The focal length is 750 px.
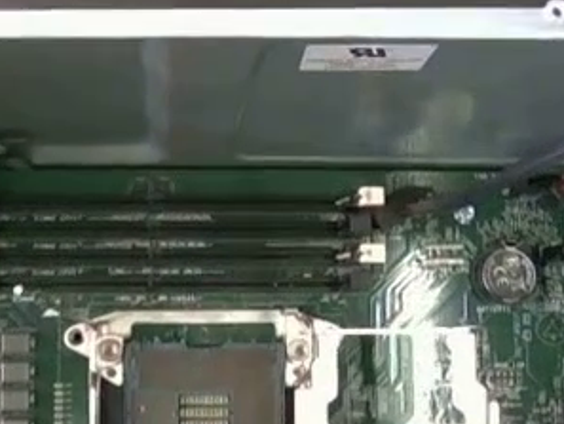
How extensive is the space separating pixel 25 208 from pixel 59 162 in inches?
0.84

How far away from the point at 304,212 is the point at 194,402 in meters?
0.081

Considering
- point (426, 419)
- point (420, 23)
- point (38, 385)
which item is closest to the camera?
point (420, 23)

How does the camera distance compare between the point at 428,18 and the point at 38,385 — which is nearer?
the point at 428,18

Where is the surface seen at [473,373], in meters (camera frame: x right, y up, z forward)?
(0.058, -0.050, 0.235)

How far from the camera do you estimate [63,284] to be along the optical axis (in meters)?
0.269

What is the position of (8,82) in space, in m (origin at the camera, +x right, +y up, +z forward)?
(-0.069, 0.033, 0.185)

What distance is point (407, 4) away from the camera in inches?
5.74

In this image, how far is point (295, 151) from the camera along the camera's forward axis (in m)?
0.271

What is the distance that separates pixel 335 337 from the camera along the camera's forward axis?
26.9 centimetres

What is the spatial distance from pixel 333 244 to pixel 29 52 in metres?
0.148

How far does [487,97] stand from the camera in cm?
21.8

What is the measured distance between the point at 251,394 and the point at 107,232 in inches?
3.14

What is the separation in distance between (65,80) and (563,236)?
0.202 m

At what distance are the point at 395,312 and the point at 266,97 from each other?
11.3 cm

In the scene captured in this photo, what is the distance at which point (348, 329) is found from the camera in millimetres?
278

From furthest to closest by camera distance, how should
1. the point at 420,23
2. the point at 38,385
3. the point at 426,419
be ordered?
the point at 426,419 → the point at 38,385 → the point at 420,23

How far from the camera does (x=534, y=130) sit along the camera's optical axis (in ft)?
0.830

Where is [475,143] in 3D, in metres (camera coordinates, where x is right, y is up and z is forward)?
(0.064, 0.022, 0.268)

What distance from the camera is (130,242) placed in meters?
0.275

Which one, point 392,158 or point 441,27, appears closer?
point 441,27

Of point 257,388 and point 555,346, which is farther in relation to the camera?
point 555,346

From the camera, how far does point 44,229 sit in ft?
0.886
